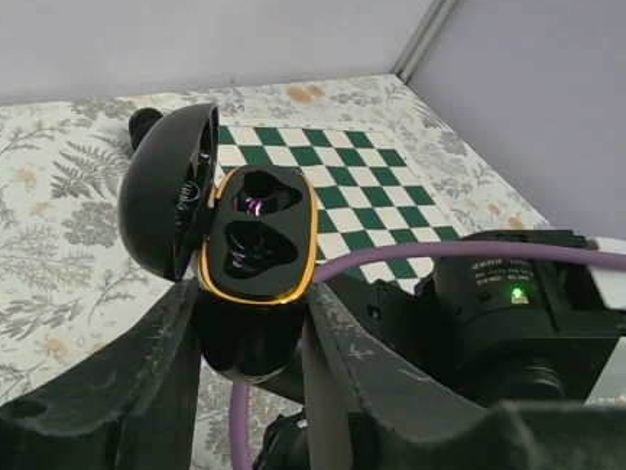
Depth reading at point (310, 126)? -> About 857 millimetres.
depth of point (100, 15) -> About 637 millimetres.
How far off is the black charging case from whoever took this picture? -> About 126 millimetres.
